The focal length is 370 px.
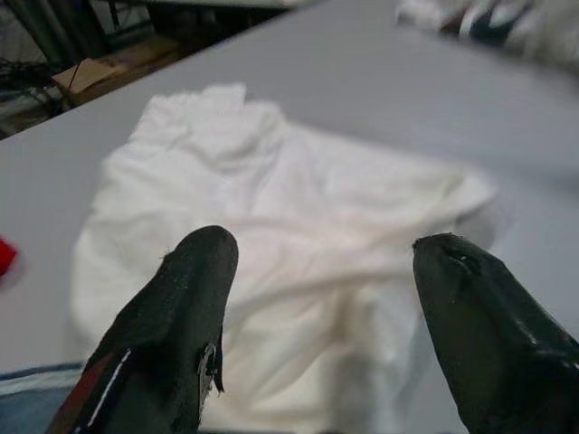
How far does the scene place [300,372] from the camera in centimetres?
13.4

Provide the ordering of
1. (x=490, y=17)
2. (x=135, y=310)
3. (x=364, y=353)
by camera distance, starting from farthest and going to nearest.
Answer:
1. (x=490, y=17)
2. (x=364, y=353)
3. (x=135, y=310)

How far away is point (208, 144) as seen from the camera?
0.286 m

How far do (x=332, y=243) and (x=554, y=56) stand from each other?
32.3 cm

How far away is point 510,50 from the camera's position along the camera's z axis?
371mm

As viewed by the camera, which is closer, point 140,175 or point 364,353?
point 364,353

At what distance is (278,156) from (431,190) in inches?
4.35

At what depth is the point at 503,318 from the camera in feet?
0.207

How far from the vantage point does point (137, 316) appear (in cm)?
6.2

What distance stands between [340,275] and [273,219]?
63 mm

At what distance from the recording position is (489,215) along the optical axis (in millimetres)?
213

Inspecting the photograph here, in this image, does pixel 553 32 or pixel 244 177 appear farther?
pixel 553 32

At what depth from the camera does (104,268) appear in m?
0.184

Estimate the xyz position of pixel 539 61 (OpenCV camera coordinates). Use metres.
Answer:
(0.237, -0.150, 0.344)

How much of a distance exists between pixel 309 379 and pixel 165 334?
0.087 meters

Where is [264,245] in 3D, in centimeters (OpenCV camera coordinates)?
(-1.3, 1.3, 18.6)

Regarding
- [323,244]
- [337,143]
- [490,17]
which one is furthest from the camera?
[490,17]

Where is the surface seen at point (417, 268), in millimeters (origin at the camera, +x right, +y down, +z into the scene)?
(34, 13, 99)

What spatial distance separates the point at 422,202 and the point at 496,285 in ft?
0.499

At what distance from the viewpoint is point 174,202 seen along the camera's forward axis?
21.3 cm

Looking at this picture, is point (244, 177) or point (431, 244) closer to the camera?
point (431, 244)

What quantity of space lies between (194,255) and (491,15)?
483 mm

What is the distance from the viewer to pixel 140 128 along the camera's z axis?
0.329m
